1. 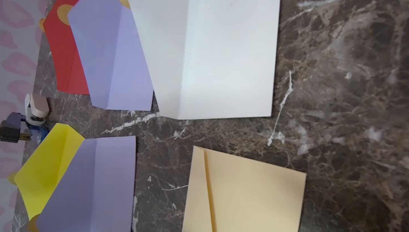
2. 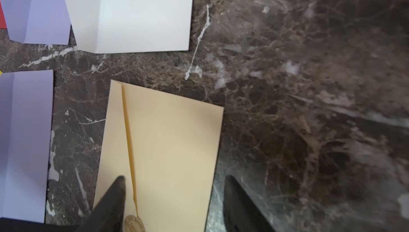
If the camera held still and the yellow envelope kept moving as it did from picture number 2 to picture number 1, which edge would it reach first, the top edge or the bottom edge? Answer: the bottom edge
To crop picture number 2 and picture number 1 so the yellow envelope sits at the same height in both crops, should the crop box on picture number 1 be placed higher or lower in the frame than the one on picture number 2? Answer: lower
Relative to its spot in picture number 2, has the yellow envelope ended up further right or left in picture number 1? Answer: right
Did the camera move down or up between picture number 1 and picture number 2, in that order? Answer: down
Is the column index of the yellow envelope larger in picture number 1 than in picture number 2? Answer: yes
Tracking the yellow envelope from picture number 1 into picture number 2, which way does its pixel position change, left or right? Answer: left
